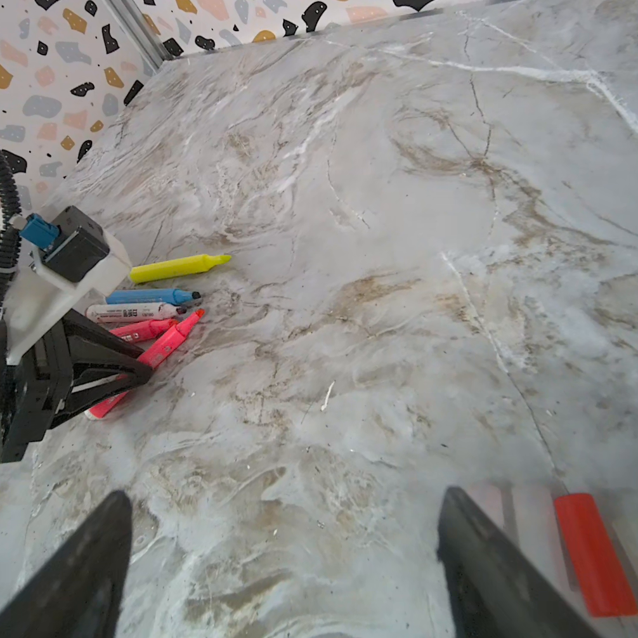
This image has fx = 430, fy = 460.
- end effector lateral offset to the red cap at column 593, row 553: Right 118 millimetres.
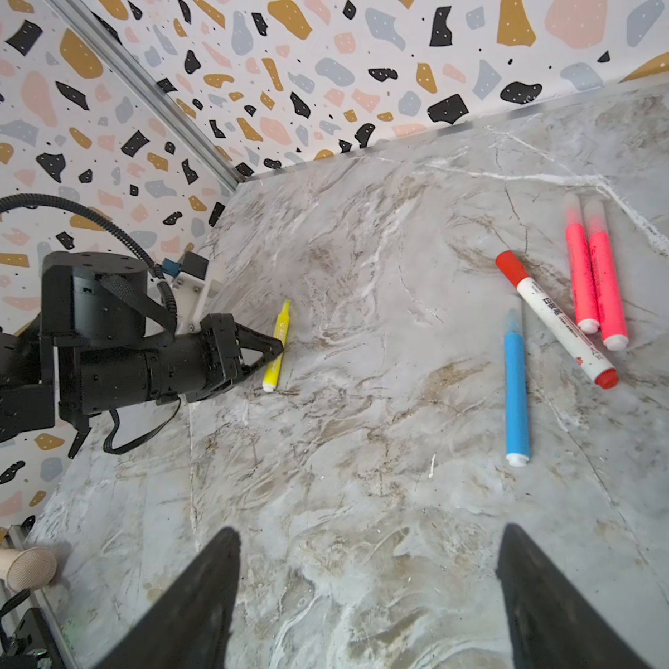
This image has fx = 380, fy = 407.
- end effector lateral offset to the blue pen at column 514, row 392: Right 108 millimetres.
